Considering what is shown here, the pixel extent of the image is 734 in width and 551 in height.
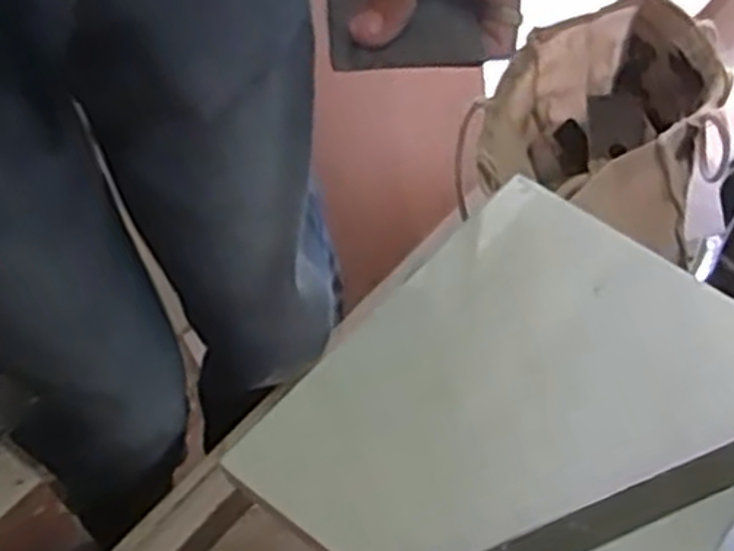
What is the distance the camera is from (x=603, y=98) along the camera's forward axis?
2.601ft

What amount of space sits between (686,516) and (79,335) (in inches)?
16.30

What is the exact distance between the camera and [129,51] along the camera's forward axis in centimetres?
53.9

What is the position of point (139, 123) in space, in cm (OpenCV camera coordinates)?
(-12.5, -8.2, 56.4)

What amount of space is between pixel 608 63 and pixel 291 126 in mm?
330

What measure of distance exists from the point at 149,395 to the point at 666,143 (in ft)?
1.37

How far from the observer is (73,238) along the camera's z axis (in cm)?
57.8

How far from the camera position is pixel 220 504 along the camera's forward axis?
669mm

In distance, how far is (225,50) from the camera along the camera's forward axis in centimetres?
56.1

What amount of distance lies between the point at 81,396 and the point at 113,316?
0.06 metres

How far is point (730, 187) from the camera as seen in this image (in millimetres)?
836

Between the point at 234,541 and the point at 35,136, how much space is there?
0.31 metres

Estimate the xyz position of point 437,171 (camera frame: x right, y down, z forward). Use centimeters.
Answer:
(9.3, -12.4, 115.8)

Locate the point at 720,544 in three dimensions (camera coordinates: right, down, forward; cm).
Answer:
(13.1, 9.9, 31.1)

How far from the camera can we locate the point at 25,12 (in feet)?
1.67

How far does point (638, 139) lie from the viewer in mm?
809

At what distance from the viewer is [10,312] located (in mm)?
588
